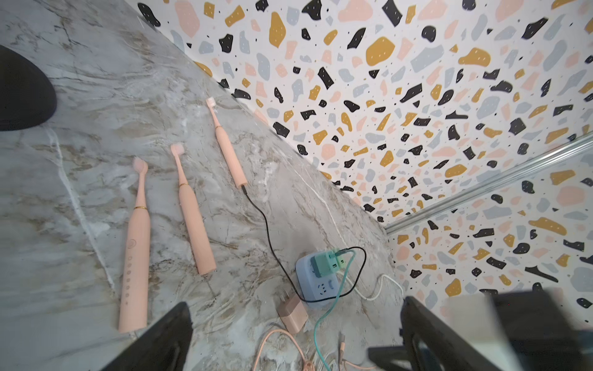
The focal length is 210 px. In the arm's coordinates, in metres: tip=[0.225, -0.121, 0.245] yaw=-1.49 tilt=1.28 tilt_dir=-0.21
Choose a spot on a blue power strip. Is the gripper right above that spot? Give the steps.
Blue power strip: at (309, 283)
Going straight down, the gripper lands at: (144, 349)
Error right in the image ≈ 0.240 m
Error up in the image ≈ 0.110 m
Image right, in the arm's axes = (cos(yaw), sin(yaw)) = (cos(-1.49), sin(-1.49)) = (0.081, -0.997)
Image up, in the arm's axes = (-sin(yaw), cos(yaw)) = (0.997, 0.081)
Move = error right × image right + error up × image up = 0.240 × (0.081, -0.997) + 0.110 × (0.997, 0.081) = (0.129, -0.230) m
New position = tip + move = (0.225, -0.121) + (0.129, -0.230) = (0.354, -0.351) m
Length of the move = √(0.129² + (-0.230)²) = 0.264 m
Lined up (within 0.02 m)? 0.264 ≥ 0.02, so no
